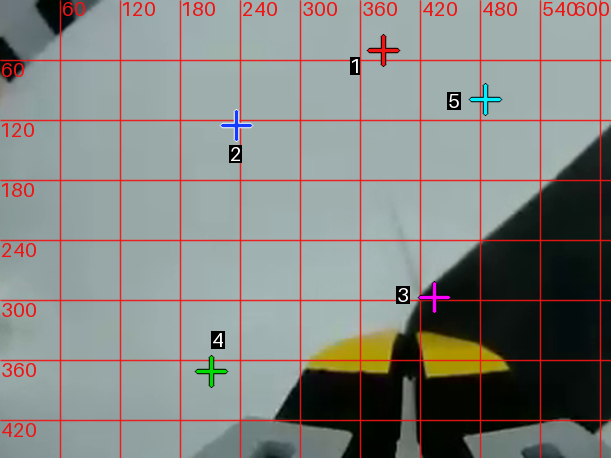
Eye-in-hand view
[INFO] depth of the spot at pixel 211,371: 7 inches
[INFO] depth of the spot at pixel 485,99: 7 inches
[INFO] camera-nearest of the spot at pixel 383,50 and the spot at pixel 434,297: The spot at pixel 434,297
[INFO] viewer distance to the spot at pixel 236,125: 9 inches
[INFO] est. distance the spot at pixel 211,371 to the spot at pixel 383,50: 8 inches
